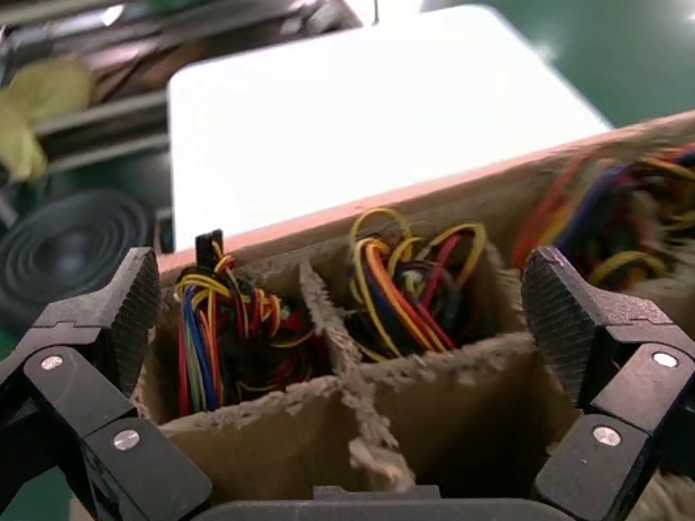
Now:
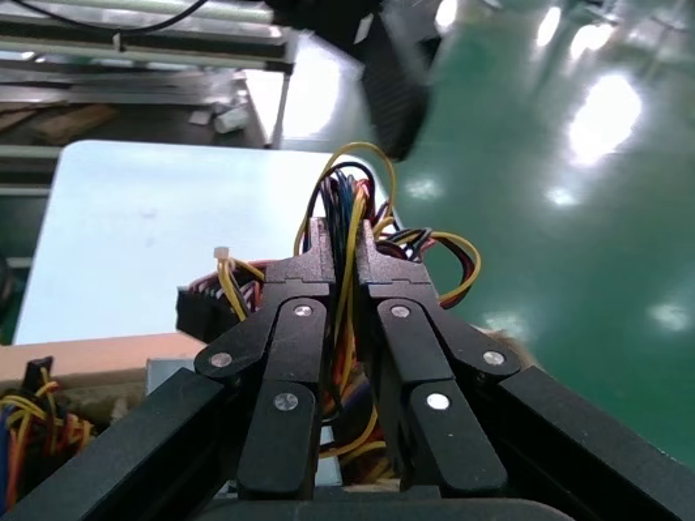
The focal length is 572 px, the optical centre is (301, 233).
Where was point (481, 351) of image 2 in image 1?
on the gripper
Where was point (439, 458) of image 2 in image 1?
on the gripper
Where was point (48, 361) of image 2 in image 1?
[218, 234]
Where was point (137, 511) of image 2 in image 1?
on the gripper
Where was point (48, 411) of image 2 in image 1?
[232, 288]
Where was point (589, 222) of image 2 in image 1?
out of view
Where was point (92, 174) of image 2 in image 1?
[203, 96]
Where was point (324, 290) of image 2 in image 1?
moved
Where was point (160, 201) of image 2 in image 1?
[276, 105]
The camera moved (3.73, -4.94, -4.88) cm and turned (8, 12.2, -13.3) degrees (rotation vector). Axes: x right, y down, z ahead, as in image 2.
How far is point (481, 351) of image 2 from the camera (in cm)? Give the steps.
In image 1: it moves with the camera, so can't triangulate
Estimated depth ≈ 10.3 cm
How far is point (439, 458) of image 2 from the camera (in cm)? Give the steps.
In image 1: it moves with the camera, so can't triangulate
Estimated depth ≈ 7.8 cm
